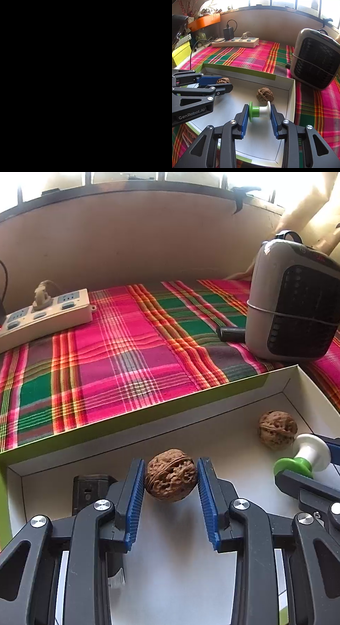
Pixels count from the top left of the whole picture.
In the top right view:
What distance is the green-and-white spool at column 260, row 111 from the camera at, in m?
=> I'd estimate 0.104 meters.
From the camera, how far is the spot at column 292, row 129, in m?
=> The camera is 0.060 meters from the spot at column 292, row 129.
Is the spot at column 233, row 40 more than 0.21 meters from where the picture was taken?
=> yes
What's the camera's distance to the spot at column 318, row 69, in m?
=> 0.126 meters or so.
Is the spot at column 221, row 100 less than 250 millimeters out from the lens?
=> yes
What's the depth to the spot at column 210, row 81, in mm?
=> About 140 millimeters from the camera.
